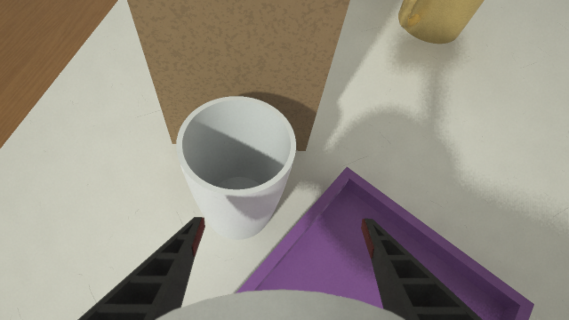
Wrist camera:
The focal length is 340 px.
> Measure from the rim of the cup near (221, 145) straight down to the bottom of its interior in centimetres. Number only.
8.5
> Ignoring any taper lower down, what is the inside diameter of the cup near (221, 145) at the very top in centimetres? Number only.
5.9
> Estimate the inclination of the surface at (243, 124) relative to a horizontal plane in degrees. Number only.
88
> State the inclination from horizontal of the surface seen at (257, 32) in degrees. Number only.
90
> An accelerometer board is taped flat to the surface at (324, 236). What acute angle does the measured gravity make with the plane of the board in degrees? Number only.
90
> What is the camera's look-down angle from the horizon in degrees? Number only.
58
